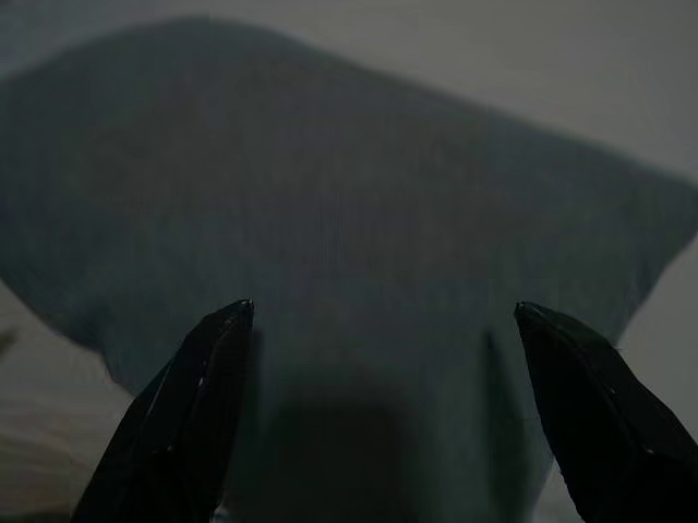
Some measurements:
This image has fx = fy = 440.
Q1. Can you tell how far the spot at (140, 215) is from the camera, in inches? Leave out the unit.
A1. 7.4

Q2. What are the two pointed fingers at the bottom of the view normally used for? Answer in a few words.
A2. Gripping and picking things up

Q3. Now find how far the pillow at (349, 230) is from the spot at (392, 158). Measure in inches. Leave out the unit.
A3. 1.8

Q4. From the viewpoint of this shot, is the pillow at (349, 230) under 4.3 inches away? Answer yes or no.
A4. no

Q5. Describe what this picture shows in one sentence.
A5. A dim view from above shows a large, dark grey-green piece of fabric, possibly a cushion, on a paler surface, with two black gripper fingers reaching in from the bottom.

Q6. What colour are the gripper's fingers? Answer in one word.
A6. Black

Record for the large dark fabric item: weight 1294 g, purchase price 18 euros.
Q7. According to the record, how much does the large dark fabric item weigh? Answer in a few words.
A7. 1294 g

